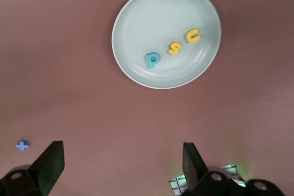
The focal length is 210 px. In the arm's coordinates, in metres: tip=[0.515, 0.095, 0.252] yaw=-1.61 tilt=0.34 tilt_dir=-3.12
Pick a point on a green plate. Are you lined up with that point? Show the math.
Green plate: pixel (143, 3)
Going straight down, the gripper lands at: (128, 46)
Gap right in the picture ~ 0.026 m
Gap up in the picture ~ 0.078 m
Picture right, in the arm's axes = (cos(yaw), sin(yaw)) = (cos(-1.61), sin(-1.61)) = (-0.039, -0.999)
Picture up, in the arm's axes = (-sin(yaw), cos(yaw)) = (0.999, -0.039)
Move = gap right * picture right + gap up * picture up = 0.026 * (-0.039, -0.999) + 0.078 * (0.999, -0.039) = (0.077, -0.029) m
Goal = tip + move = (0.515, 0.095) + (0.077, -0.029) = (0.592, 0.066) m
Distance to move = sqrt(0.077**2 + (-0.029)**2) = 0.082 m
Lined up (within 0.02 m)? 0.082 >= 0.02, so no
